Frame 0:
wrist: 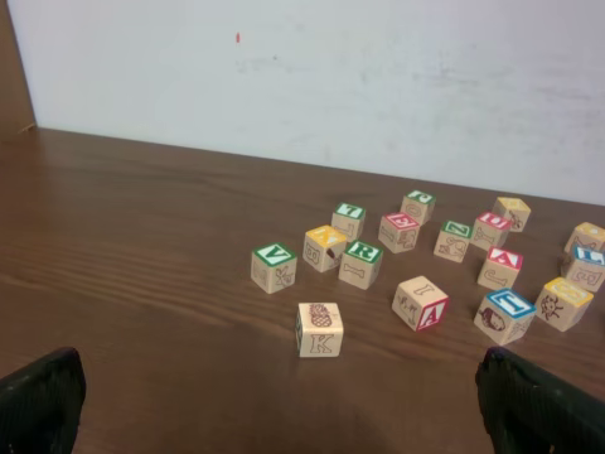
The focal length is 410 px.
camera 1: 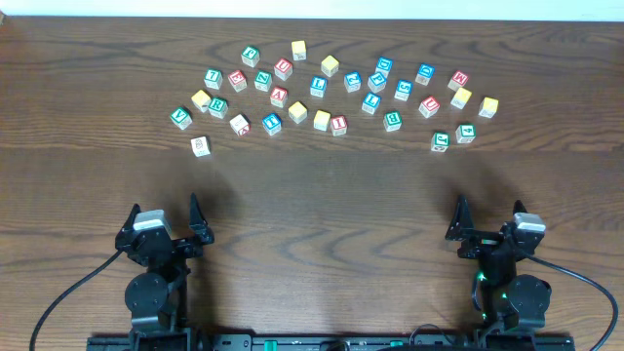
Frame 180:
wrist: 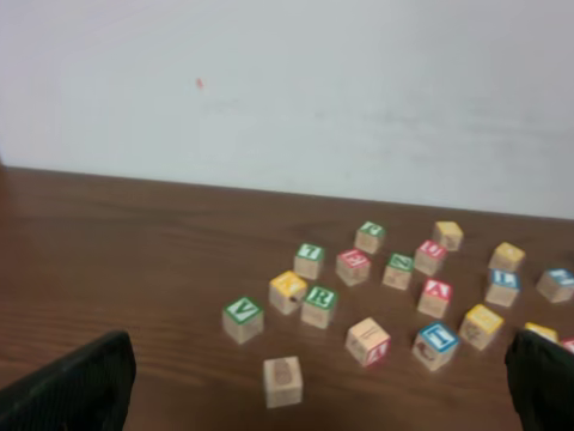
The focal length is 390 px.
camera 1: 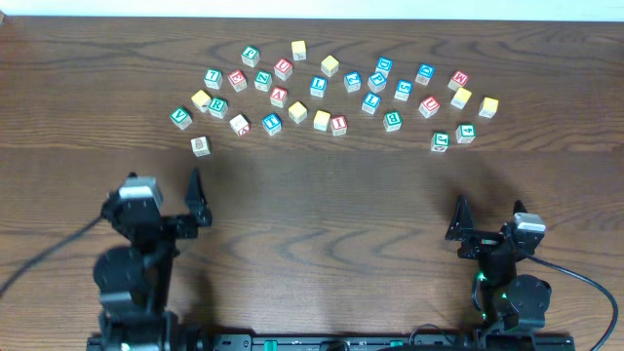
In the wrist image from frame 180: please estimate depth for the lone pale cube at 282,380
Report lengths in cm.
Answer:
33.5
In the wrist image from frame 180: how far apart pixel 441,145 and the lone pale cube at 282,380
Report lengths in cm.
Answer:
42.3
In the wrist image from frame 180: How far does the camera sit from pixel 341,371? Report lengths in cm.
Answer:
37.7
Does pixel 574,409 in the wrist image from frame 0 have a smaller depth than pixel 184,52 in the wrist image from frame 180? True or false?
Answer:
True
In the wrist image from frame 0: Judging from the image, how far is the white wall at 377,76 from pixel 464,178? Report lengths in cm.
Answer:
19.5
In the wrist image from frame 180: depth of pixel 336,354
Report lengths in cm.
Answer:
39.4
